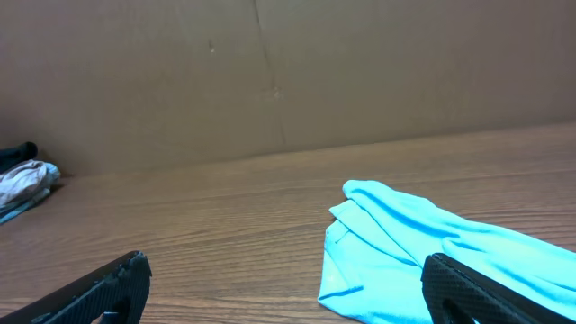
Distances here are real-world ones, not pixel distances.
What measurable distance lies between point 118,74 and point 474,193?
2.229 feet

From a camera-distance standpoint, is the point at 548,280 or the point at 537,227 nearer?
the point at 548,280

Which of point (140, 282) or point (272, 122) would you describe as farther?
point (272, 122)

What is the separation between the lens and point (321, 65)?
56.1 centimetres

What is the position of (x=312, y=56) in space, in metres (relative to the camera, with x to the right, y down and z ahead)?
(0.052, -0.198, 0.553)

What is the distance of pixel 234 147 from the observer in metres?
0.664

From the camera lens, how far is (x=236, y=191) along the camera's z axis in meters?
0.534

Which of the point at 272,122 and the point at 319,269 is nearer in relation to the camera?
the point at 319,269

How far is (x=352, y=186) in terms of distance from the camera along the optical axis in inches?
16.89

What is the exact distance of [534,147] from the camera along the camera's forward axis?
19.10 inches

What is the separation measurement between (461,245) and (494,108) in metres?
0.392

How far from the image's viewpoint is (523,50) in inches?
20.19

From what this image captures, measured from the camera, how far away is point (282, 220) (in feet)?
1.411

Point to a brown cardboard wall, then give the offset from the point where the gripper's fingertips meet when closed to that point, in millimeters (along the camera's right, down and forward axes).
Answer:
(270,71), offset (-29, -211, 480)

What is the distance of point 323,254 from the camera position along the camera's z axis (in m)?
0.355

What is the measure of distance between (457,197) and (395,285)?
0.599 ft

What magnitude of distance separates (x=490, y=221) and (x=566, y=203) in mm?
97

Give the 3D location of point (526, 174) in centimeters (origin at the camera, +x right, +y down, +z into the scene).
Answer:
(35.1, 1.9, 42.2)
